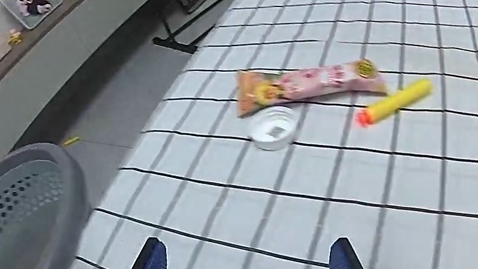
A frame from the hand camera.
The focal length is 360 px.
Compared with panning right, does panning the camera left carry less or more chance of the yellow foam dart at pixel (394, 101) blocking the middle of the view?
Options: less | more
less
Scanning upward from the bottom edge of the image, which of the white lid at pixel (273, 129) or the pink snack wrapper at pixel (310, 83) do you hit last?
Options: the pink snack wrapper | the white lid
the pink snack wrapper
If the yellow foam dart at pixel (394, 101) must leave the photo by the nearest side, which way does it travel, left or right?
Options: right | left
right
